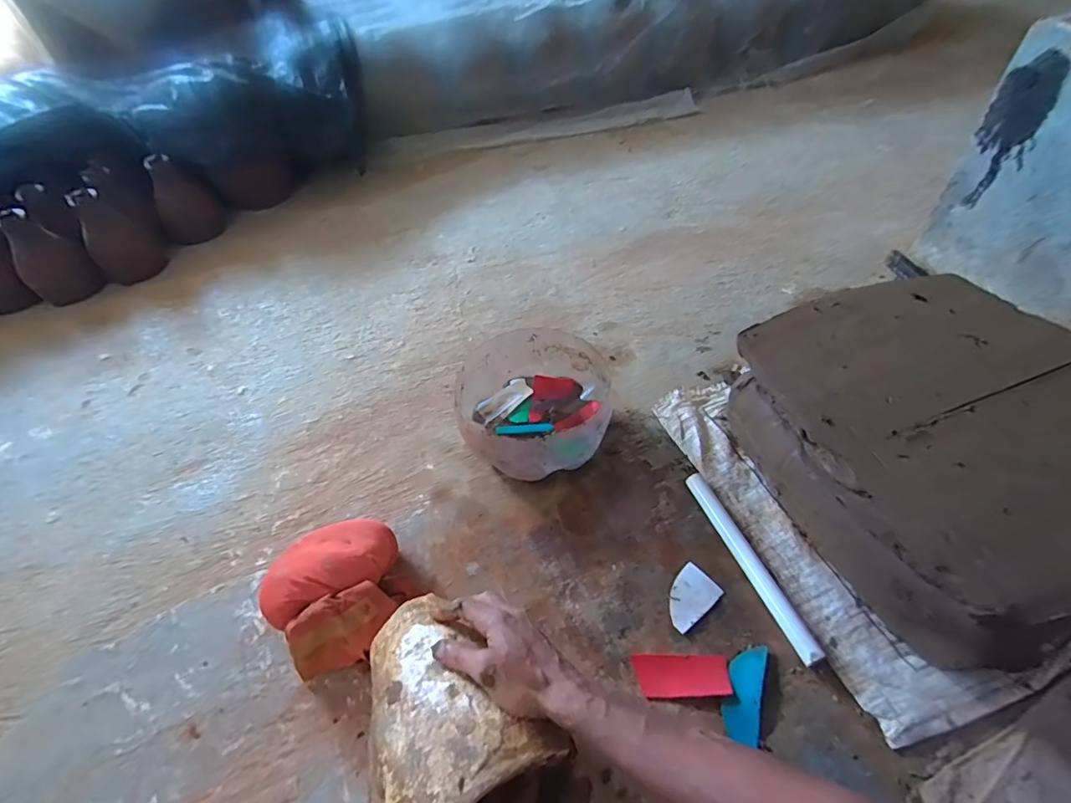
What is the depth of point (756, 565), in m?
0.638
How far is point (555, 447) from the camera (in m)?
0.734
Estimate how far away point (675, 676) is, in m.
0.581
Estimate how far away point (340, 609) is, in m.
0.580
